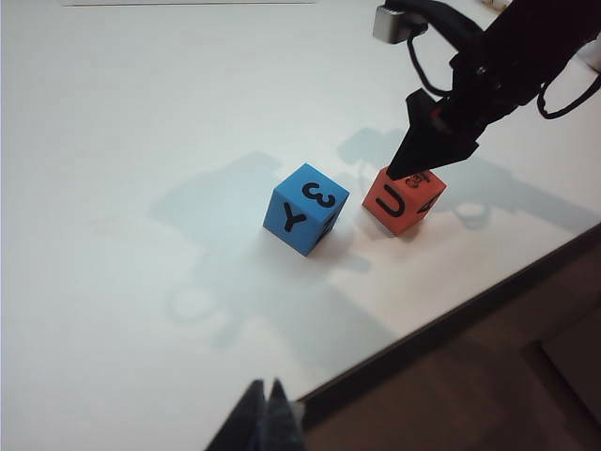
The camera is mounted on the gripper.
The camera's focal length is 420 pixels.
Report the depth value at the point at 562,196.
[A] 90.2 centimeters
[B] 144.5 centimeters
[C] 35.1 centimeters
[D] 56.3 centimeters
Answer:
[D] 56.3 centimeters
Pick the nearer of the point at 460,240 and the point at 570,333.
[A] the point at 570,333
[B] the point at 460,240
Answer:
[B] the point at 460,240
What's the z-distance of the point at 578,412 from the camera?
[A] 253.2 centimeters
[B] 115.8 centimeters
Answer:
[B] 115.8 centimeters
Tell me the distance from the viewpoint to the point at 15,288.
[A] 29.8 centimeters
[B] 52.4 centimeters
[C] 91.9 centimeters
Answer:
[A] 29.8 centimeters
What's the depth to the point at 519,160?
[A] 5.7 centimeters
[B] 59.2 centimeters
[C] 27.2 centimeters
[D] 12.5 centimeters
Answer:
[B] 59.2 centimeters
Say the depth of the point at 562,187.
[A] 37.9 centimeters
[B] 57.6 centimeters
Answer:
[B] 57.6 centimeters
